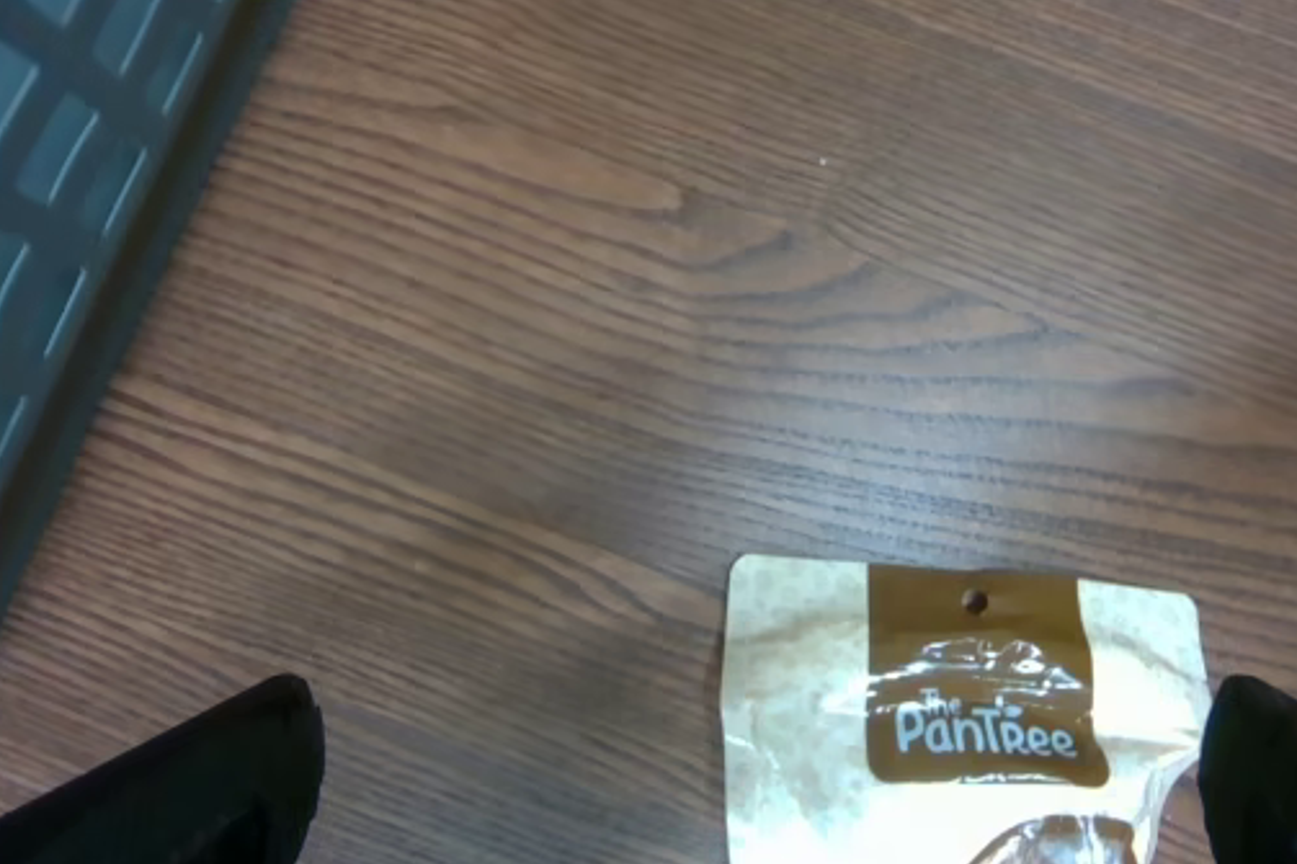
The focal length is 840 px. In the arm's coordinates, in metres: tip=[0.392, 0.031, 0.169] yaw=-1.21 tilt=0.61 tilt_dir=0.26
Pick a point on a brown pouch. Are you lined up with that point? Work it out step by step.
Brown pouch: at (965, 710)
Where the gripper would land if lowered vertically: (703, 612)
Error right in the image: about 0.076 m
Error up in the image: about -0.027 m
Image right, in the arm's axes = (cos(yaw), sin(yaw)) = (cos(-1.21), sin(-1.21)) = (0.353, -0.936)
Image up, in the arm's axes = (-sin(yaw), cos(yaw)) = (0.936, 0.353)
Move = error right * image right + error up * image up = 0.076 * (0.353, -0.936) + (-0.027) * (0.936, 0.353) = (0.002, -0.081) m
Goal = tip + move = (0.392, 0.031) + (0.002, -0.081) = (0.394, -0.050) m
Length of the move = sqrt(0.002^2 + (-0.081)^2) = 0.081 m
Lined up (within 0.02 m)? 0.081 >= 0.02, so no
